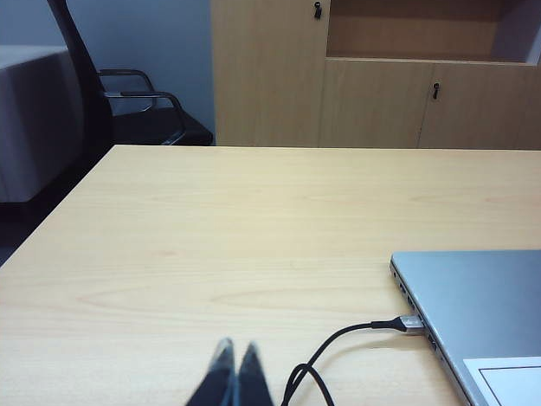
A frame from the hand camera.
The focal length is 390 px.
> Is it the spot at pixel (508, 311) or the table near (253, 245) that's closer to the camera? Use a full sentence.
Of the spot at pixel (508, 311) and the table near (253, 245), the shallower in depth is the spot at pixel (508, 311).
> Is it the spot at pixel (478, 280) or the spot at pixel (161, 206) that's closer to the camera? Use a full sentence.
Of the spot at pixel (478, 280) and the spot at pixel (161, 206), the shallower in depth is the spot at pixel (478, 280).
> Is it the spot at pixel (246, 373) or the spot at pixel (512, 9) that's closer to the camera? Use a full sentence.
Of the spot at pixel (246, 373) and the spot at pixel (512, 9), the shallower in depth is the spot at pixel (246, 373).
> Is it the spot at pixel (216, 74) or the spot at pixel (15, 263) that's closer to the camera? Use a full sentence.
Of the spot at pixel (216, 74) and the spot at pixel (15, 263), the shallower in depth is the spot at pixel (15, 263).
